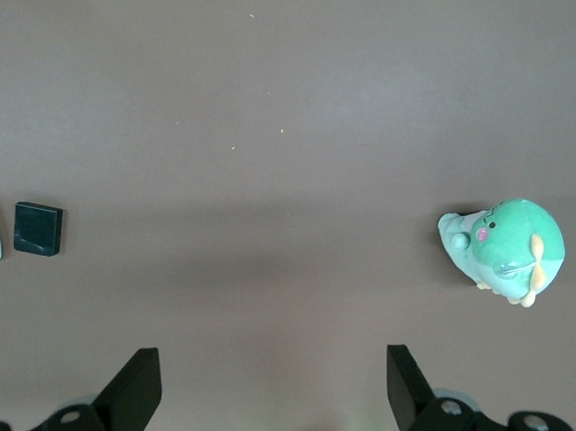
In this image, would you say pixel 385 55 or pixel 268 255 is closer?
pixel 385 55

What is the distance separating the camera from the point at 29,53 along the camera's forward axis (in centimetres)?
62.6

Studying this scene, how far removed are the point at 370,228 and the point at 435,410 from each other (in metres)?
0.53

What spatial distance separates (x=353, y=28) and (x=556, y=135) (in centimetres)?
35.3

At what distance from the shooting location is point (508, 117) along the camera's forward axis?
57.7cm

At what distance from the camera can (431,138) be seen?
0.59 m

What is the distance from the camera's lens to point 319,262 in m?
0.65

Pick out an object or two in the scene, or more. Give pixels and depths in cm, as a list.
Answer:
- phone (38, 228): 66.4 cm
- green plush dinosaur (503, 249): 44.9 cm

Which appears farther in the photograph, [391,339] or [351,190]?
[391,339]

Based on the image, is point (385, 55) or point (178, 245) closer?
point (385, 55)

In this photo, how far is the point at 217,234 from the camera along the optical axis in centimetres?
65.4

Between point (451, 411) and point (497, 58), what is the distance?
1.996 ft

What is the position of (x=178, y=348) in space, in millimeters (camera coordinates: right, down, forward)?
(-197, 241, 701)

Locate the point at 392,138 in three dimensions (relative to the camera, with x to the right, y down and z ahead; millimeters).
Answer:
(163, -120, 599)

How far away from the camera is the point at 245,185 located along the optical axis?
63.4cm

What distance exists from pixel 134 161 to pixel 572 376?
2.723ft

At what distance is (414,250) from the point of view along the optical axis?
62.8 cm

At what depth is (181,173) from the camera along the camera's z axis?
0.64 meters
